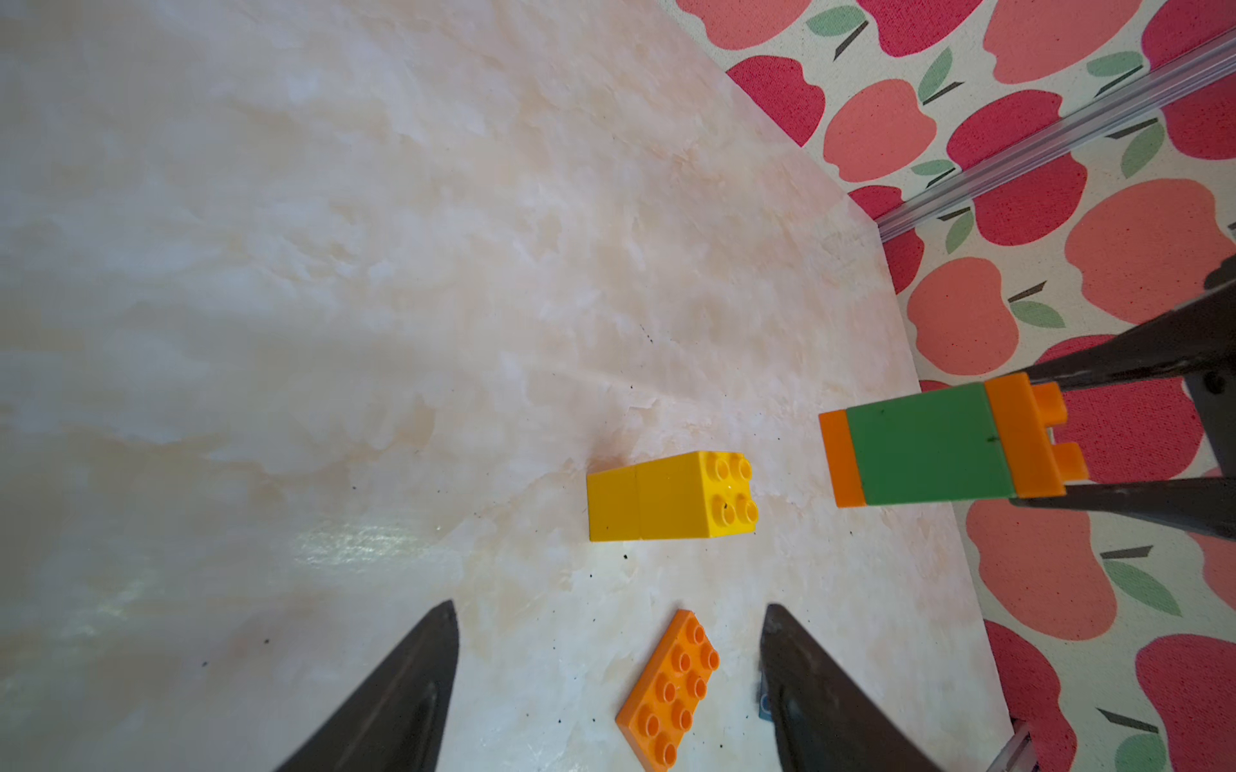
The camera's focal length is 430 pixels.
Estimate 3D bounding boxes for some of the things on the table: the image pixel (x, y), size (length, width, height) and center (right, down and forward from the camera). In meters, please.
1. yellow toy block: [696, 494]; [0.031, 0.031, 0.077]; [0.019, 0.051, 0.206] m

